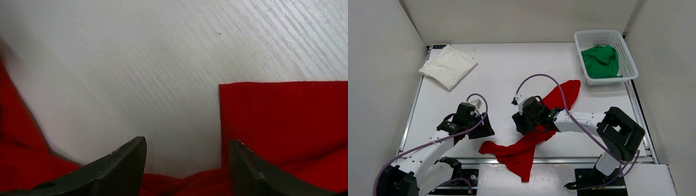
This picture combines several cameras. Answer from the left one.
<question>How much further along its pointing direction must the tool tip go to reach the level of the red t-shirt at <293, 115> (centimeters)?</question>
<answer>About 1.8 cm along the axis.</answer>
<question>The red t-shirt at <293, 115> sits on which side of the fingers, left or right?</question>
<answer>I'm going with right.</answer>
